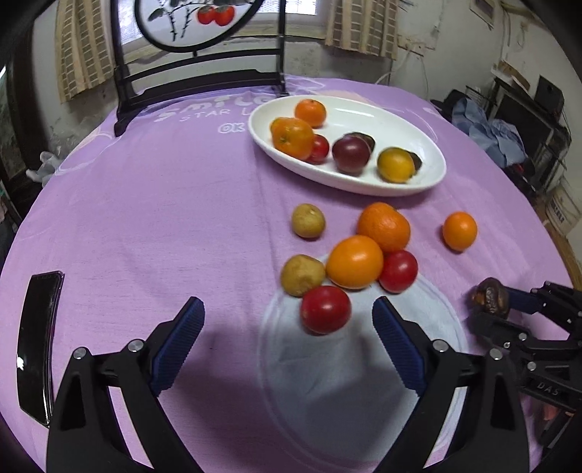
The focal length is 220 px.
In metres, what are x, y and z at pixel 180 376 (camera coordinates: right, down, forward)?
(-0.067, 0.085, 0.108)

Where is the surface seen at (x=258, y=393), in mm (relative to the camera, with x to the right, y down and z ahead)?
(-17, 89, 107)

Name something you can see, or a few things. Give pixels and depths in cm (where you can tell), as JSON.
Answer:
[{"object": "round painted panel", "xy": [196, 22]}, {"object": "dark phone", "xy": [38, 345]}, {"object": "red tomato", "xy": [325, 309], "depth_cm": 11.8}]

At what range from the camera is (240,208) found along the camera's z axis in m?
0.192

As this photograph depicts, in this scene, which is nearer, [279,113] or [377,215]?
[377,215]

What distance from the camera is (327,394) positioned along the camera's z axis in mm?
107

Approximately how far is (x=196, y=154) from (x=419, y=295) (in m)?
0.278

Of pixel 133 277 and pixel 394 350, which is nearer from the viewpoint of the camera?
pixel 394 350

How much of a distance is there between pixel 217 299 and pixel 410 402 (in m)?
0.149

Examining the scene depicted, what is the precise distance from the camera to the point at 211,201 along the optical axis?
0.197 metres

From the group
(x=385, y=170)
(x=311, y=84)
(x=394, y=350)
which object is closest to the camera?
(x=394, y=350)

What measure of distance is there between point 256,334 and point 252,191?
0.429ft

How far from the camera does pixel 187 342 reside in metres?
0.087

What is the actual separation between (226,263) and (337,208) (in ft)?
0.358

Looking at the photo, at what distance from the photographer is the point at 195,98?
381mm

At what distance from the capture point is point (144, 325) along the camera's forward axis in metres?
0.125

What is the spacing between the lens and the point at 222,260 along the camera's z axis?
16.0cm

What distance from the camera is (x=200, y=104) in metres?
0.359
